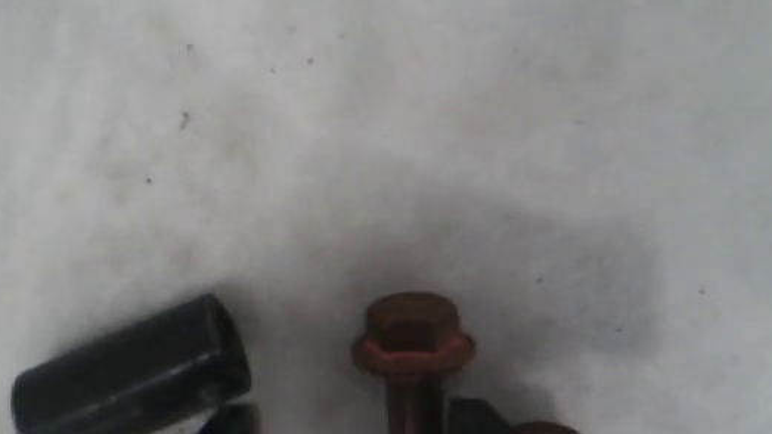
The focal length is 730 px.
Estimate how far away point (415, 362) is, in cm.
11.4
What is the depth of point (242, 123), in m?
0.122
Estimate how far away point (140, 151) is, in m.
0.121
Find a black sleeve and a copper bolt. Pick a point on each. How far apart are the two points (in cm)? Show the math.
Black sleeve: at (130, 383), depth ≈ 11.0 cm
Copper bolt: at (414, 430), depth ≈ 11.8 cm
Difference in the image plane ≈ 4.4 cm
Depth difference = 11.8 - 11.0 = 0.8 cm
Total distance = √(difference in the image plane² + depth difference²) = √(4.4² + 0.8²) = 4.5 cm
